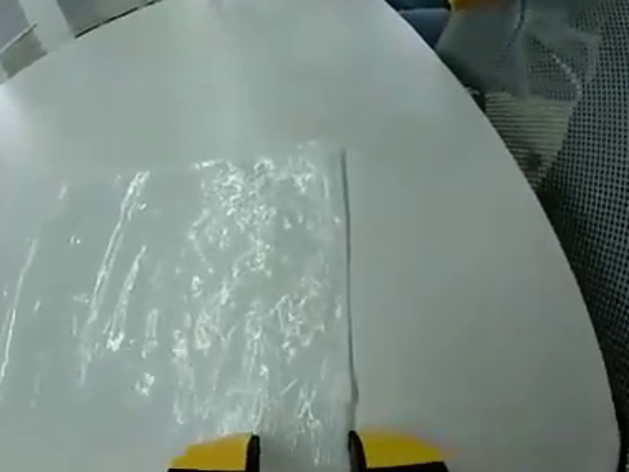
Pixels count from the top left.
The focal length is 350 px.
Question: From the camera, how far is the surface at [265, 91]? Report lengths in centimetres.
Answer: It's 26.2 cm away.

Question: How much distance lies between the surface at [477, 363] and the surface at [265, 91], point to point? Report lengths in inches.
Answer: About 9.4 in, straight-line.

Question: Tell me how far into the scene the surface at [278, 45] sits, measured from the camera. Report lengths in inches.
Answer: Its depth is about 12.5 in.

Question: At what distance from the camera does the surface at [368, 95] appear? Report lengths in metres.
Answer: 0.244 m.

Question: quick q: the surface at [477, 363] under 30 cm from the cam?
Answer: yes

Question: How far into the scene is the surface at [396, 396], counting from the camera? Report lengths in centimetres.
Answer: Around 12.7 cm.

